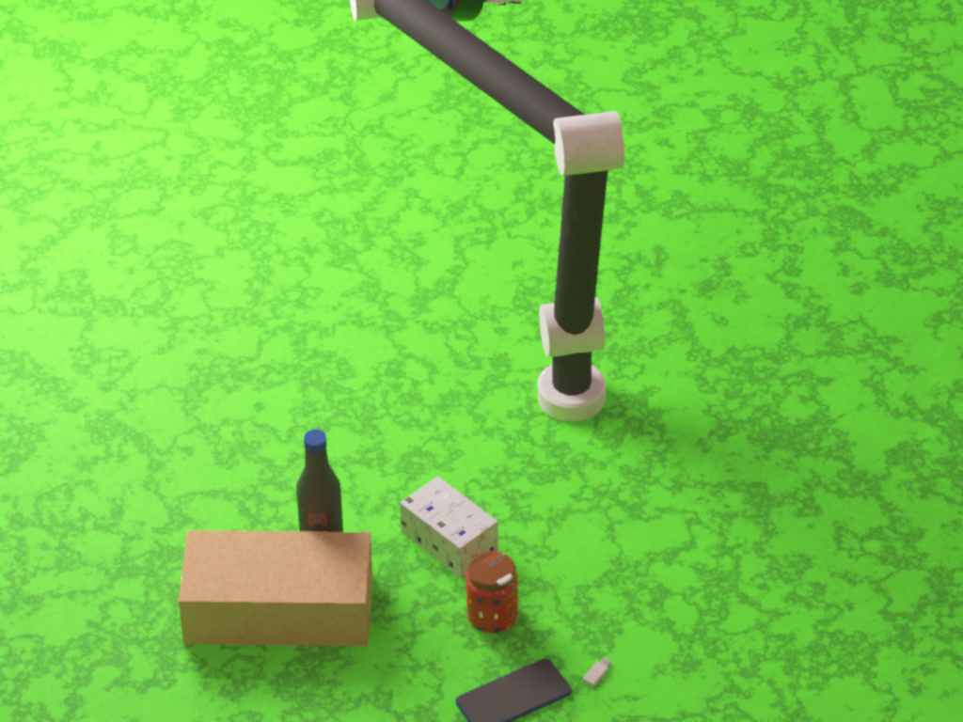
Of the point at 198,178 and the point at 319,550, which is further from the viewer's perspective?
the point at 198,178

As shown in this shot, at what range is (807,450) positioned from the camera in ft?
15.45

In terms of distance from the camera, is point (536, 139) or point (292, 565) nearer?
point (292, 565)

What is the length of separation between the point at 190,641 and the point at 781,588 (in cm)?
79.4

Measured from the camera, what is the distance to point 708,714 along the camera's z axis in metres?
4.37

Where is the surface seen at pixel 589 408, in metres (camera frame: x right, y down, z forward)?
(0.152, 0.067, 4.742)

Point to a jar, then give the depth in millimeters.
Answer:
(492, 592), 4416 millimeters

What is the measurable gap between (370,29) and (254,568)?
1252 mm

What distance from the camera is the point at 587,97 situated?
527.0 cm

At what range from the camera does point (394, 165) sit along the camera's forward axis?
16.922ft

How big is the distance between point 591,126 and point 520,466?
1.984 feet

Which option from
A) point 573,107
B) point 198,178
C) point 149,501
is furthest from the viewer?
point 198,178

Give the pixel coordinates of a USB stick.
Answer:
(596,672)

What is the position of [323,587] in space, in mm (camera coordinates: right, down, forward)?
(-208, 297, 4422)

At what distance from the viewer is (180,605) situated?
14.479 ft

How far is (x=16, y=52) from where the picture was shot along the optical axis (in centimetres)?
536.9

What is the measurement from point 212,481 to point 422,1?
0.73m

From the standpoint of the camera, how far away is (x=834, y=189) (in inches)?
201.01

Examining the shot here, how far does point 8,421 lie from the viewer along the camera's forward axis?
4771 millimetres
